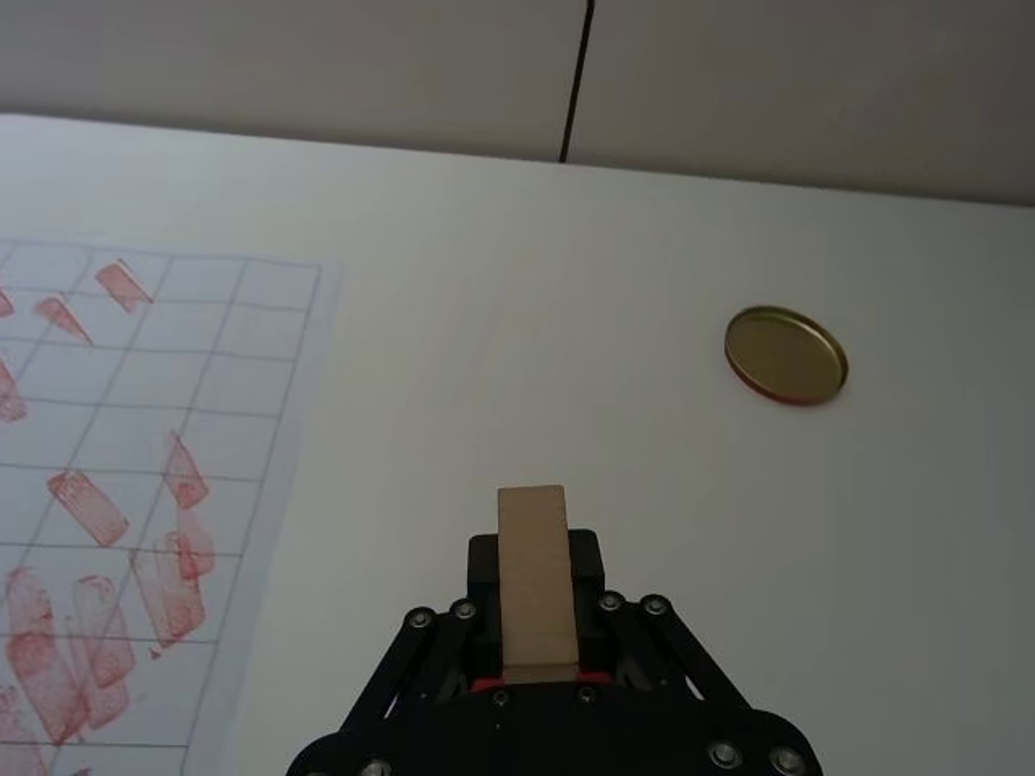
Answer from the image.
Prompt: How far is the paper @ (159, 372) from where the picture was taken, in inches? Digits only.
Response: 11.4

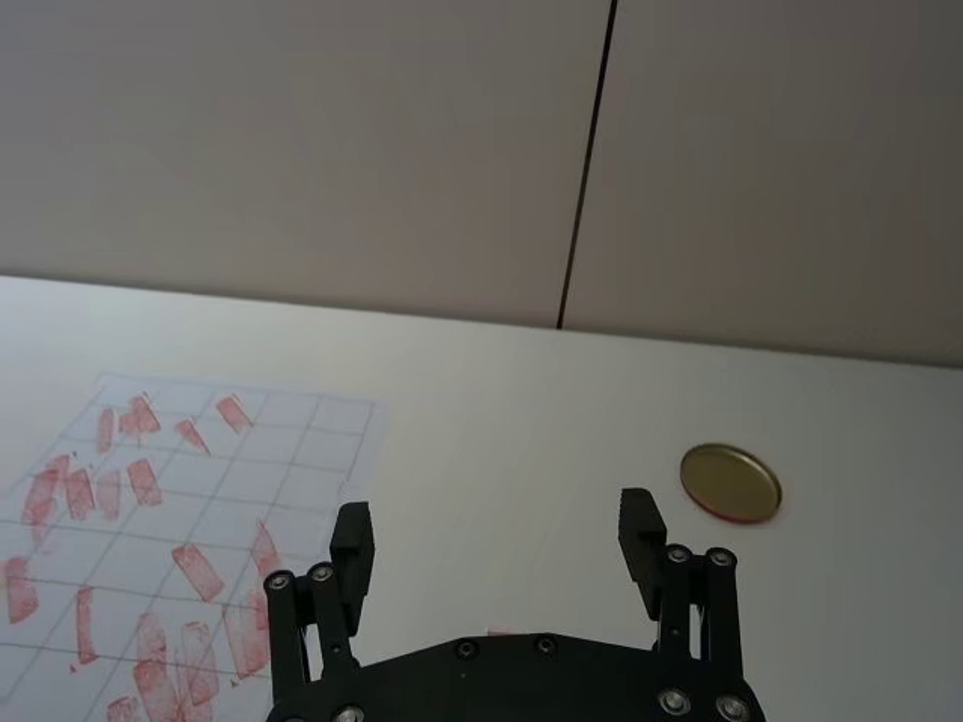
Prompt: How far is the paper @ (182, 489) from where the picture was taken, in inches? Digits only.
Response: 14.3

